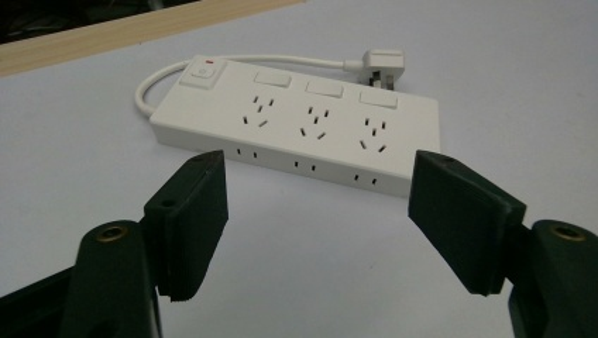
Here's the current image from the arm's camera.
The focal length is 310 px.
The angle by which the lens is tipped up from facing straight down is 35°.
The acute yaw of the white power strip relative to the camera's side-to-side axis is 14°.
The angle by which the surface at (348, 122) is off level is 0°.
